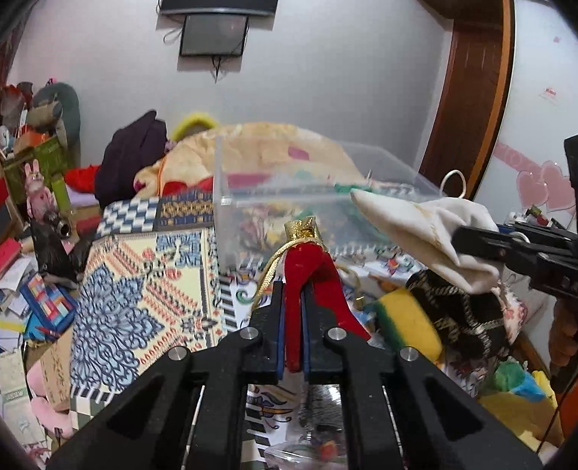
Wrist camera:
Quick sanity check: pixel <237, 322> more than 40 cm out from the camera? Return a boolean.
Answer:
false
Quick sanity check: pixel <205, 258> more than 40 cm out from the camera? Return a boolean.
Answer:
false
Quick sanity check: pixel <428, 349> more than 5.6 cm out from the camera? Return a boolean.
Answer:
true
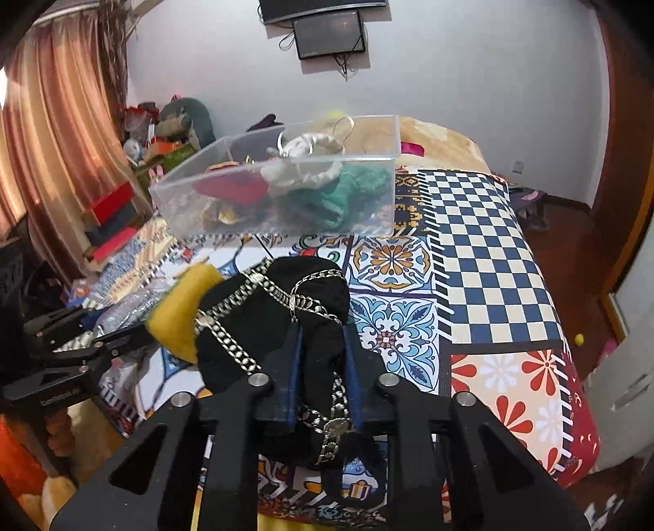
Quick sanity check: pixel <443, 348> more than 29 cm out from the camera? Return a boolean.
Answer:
false
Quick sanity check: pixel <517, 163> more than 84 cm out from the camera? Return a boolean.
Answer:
true
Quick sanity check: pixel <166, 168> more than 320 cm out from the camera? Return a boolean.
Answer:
false
